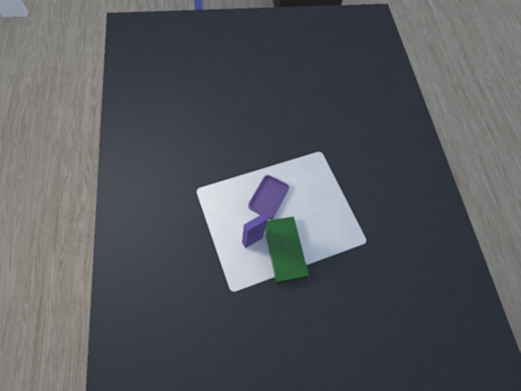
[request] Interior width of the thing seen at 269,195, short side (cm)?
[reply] ~6.9 centimeters
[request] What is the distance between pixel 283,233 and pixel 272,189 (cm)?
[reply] ~13.8 centimeters
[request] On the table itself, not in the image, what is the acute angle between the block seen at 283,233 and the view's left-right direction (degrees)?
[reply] ~79°
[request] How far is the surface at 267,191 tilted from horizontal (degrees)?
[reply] ~0°
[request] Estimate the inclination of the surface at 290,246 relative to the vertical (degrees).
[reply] ~90°
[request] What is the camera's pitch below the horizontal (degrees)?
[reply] ~66°
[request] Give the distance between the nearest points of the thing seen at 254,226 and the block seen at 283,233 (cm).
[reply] ~0.8 centimeters
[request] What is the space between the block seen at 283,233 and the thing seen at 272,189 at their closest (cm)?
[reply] ~0.9 centimeters
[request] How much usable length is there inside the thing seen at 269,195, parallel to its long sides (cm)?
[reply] ~10.5 centimeters
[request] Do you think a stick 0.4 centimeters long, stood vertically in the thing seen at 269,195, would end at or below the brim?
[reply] yes
